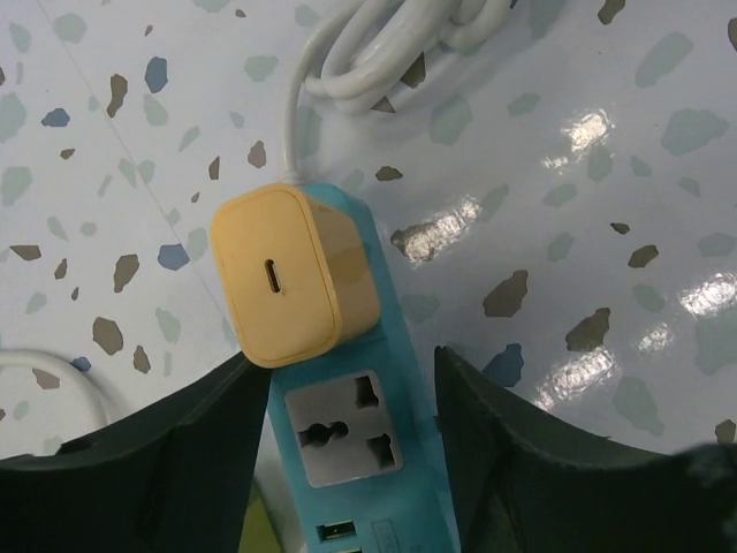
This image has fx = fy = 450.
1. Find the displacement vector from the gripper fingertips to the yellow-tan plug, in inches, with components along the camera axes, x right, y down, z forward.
(-0.5, -1.0, -1.6)
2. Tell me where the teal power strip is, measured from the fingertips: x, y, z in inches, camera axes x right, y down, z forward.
(0.6, -0.1, 0.1)
